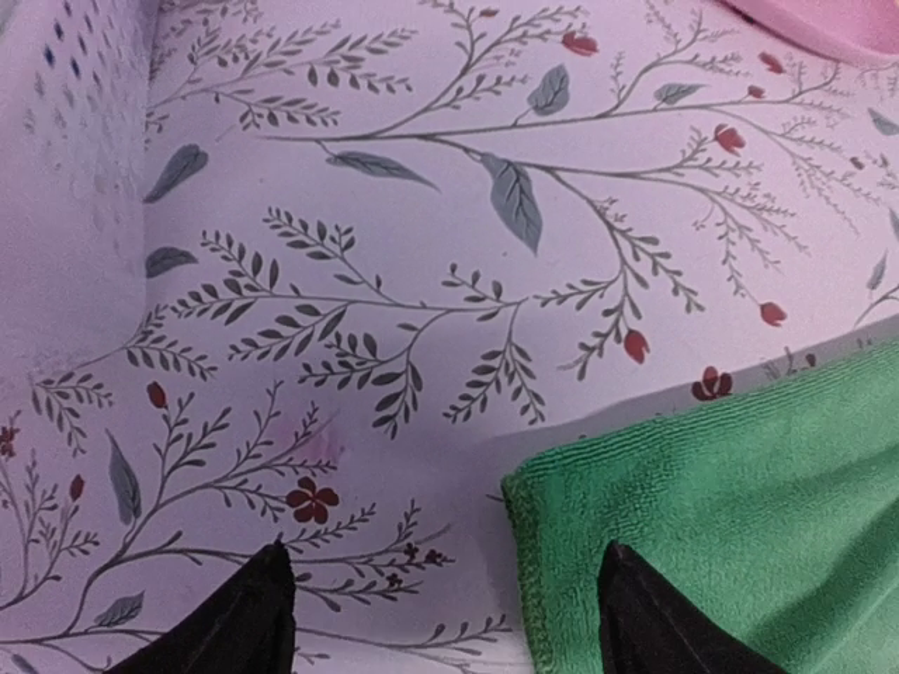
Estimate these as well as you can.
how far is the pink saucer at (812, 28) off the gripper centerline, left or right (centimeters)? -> Approximately 18.0 cm to the right.
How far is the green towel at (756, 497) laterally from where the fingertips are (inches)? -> Should be 3.9 in to the right.
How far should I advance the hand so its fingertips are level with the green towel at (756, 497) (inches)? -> I'd say 1.1 in.
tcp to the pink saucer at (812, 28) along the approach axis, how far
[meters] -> Still 0.141 m.
